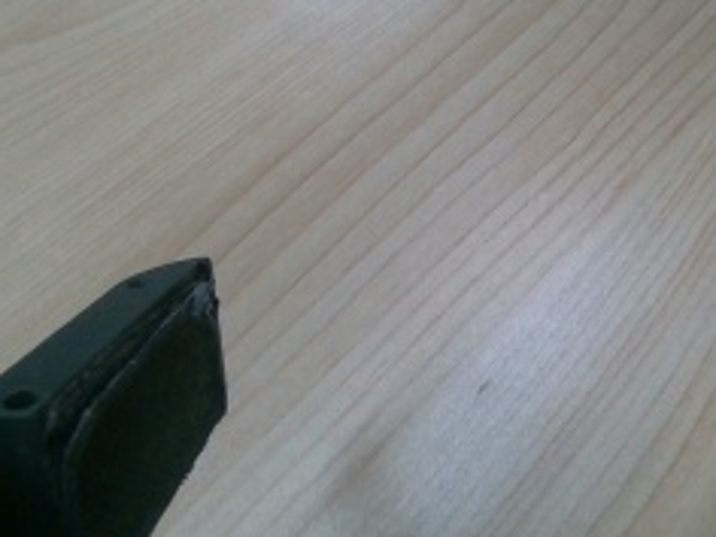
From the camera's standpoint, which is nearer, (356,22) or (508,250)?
(508,250)

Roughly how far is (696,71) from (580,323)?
81 mm

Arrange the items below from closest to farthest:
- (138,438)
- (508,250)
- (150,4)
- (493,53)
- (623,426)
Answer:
(138,438) < (623,426) < (508,250) < (493,53) < (150,4)

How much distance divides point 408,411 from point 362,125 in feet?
0.26

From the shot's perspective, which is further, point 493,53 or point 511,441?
point 493,53

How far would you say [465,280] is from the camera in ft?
0.52

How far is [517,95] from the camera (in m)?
0.18

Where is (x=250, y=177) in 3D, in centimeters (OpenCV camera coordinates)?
(-2.9, -2.5, 18.4)

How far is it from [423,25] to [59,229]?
117 millimetres

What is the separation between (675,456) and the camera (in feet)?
0.43

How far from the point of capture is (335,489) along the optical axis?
0.14 metres

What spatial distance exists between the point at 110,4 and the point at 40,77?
0.109 ft

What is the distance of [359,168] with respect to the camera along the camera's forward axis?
17.8cm

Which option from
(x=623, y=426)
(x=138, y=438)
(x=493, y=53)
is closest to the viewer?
(x=138, y=438)

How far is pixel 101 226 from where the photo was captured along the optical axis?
7.39 inches

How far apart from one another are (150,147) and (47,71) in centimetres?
5.2

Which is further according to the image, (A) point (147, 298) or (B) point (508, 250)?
(B) point (508, 250)

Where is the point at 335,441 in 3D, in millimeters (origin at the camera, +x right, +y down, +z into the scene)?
(-5, 38, 150)

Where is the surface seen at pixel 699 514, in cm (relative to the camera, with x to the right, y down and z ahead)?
(6.9, 5.0, 12.7)

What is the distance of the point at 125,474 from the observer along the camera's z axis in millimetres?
74

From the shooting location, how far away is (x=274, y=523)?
14.5cm

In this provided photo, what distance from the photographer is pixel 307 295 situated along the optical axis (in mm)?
166

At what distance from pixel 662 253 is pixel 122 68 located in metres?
0.17
